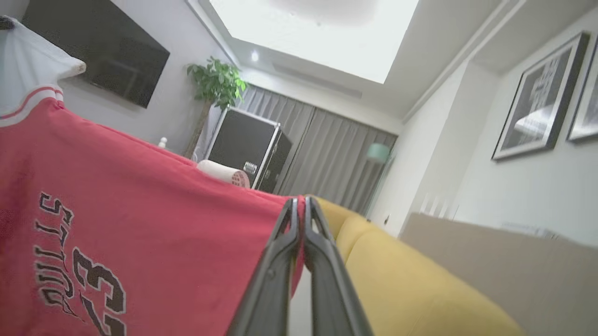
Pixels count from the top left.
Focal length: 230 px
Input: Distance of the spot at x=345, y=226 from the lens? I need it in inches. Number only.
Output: 94.1
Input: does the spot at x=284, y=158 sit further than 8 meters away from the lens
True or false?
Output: false
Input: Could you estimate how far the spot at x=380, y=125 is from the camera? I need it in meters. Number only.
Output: 3.560
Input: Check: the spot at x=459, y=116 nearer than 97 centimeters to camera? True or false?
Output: false
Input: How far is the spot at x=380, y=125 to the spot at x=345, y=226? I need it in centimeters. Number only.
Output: 195.4
